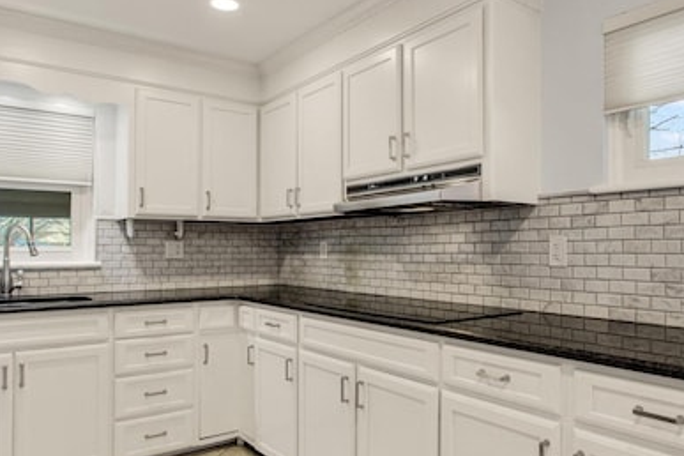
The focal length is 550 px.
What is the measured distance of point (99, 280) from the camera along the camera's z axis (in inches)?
133

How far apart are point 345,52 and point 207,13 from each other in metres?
0.75

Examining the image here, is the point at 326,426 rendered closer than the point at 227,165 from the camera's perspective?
Yes

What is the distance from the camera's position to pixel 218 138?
3558mm

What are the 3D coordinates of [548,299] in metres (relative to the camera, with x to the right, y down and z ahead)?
(0.86, 0.30, 2.22)

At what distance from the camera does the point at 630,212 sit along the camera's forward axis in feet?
6.48

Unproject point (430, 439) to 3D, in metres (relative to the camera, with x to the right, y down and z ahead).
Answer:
(0.32, 0.76, 1.91)

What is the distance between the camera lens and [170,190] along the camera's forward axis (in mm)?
3358

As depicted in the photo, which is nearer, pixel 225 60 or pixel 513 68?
pixel 513 68

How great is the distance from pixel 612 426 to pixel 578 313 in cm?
79

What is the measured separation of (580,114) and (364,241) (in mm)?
1491

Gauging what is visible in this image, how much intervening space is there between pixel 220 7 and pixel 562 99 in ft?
5.77

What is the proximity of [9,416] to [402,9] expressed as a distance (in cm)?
266

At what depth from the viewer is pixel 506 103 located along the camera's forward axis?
217 cm

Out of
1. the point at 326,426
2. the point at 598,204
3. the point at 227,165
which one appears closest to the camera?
the point at 598,204

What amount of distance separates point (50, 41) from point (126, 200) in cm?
93

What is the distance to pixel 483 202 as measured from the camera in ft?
7.09

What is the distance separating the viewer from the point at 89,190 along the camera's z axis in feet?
11.4

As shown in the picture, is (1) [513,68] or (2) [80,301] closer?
(1) [513,68]

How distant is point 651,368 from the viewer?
1.28 metres

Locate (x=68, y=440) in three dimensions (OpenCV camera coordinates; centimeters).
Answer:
(-138, 108, 276)

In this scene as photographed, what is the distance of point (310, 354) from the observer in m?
2.58

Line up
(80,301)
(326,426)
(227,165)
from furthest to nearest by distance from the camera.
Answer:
(227,165) > (80,301) > (326,426)
